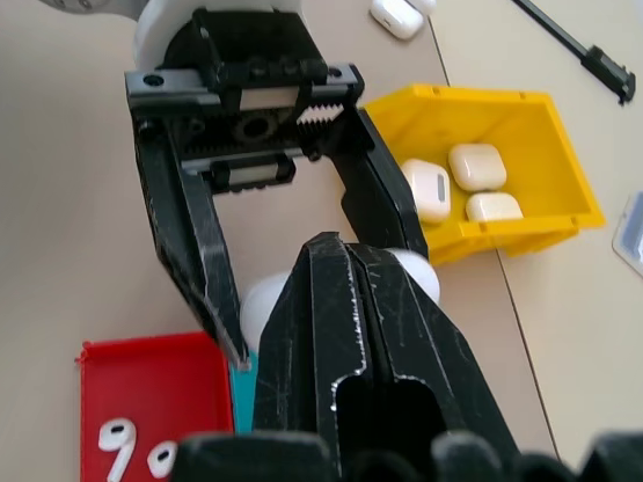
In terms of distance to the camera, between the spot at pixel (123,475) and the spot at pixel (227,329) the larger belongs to the spot at pixel (123,475).
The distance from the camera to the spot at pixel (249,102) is 13.6 centimetres.
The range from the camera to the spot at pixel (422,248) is 15.2 centimetres.
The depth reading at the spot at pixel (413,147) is 38.2 centimetres.
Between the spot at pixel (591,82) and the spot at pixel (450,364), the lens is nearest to the spot at pixel (450,364).
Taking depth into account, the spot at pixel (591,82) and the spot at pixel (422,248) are 54.1 centimetres apart.
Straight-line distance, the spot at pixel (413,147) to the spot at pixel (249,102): 26.8 centimetres.
